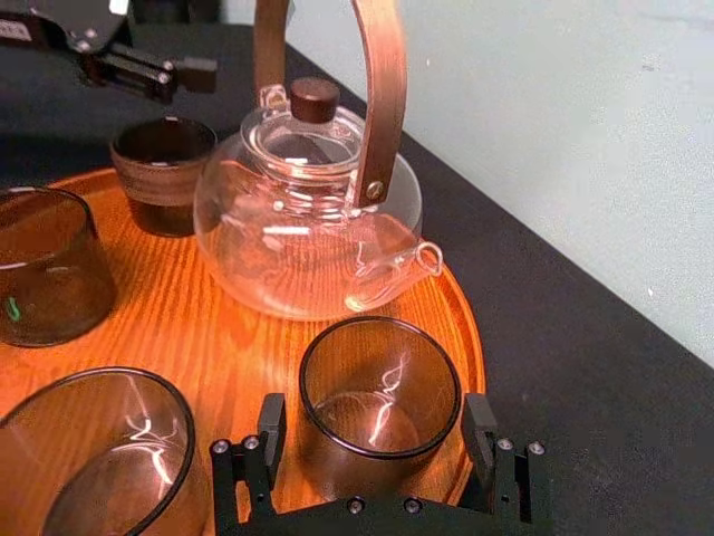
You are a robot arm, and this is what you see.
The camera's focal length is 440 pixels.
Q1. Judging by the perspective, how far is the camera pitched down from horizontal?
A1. 41°.

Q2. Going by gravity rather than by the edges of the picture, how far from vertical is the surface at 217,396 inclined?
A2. 90°.

